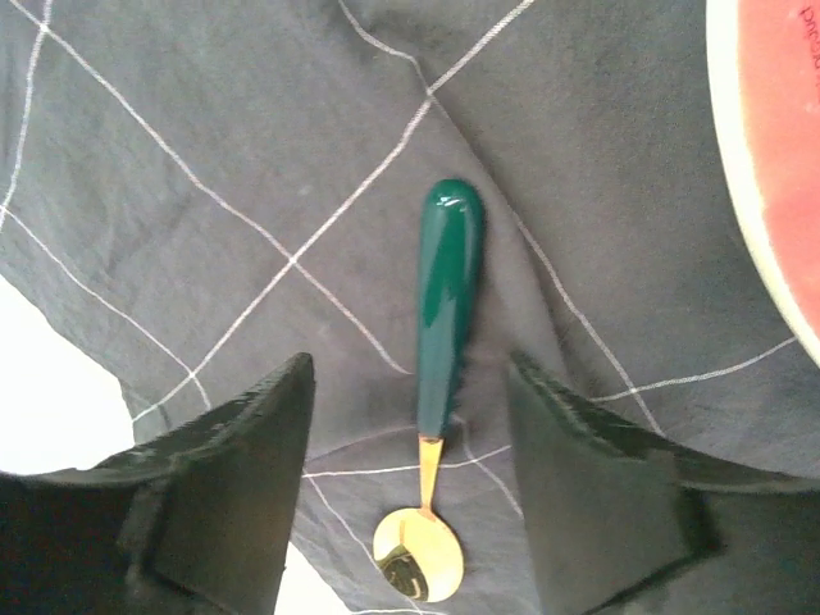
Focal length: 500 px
Prompt: If you crop this photo from the top edge downward, is the green handle at (454,212) the last of the two to be cut away, compared with the spoon at (417,551)?
Response: no

Prompt: If pixels are streamed from the bottom row upward, does the green handle at (454,212) arrive after the spoon at (417,551)?
Response: yes

